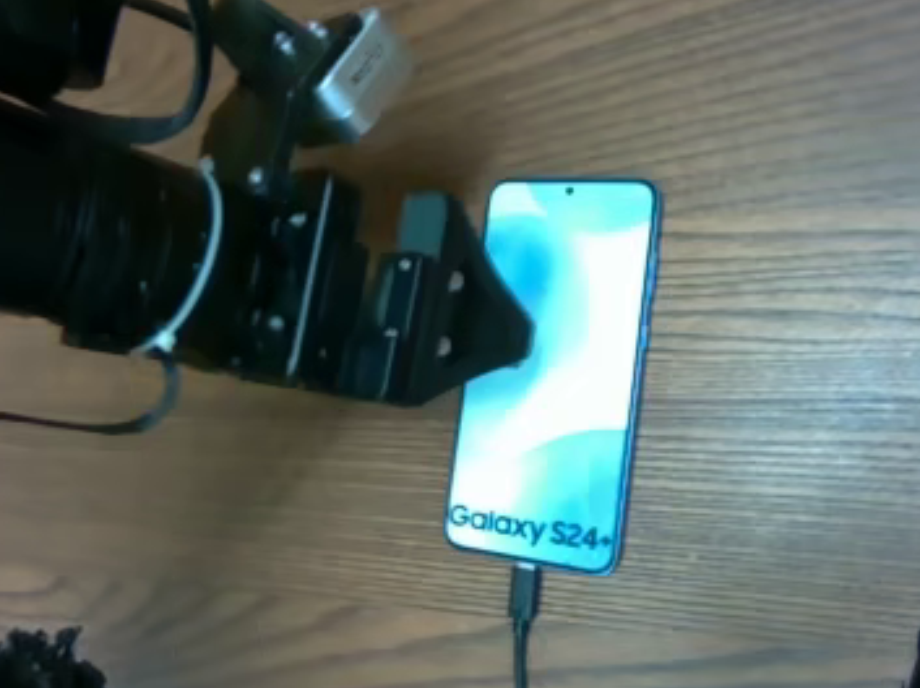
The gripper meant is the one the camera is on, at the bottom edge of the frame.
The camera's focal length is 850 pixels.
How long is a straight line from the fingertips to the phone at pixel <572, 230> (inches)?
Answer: 10.8 in
